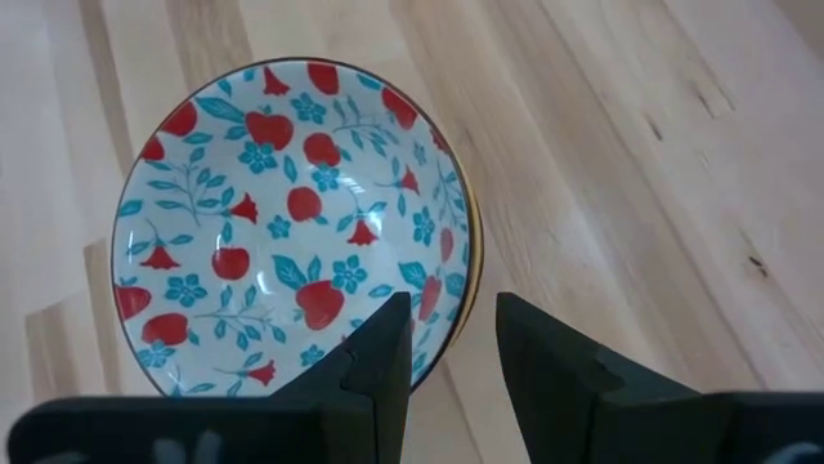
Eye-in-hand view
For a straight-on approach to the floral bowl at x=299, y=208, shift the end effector 0.06 m to the left and 0.01 m up.
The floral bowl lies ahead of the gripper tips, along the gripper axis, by 0.07 m.
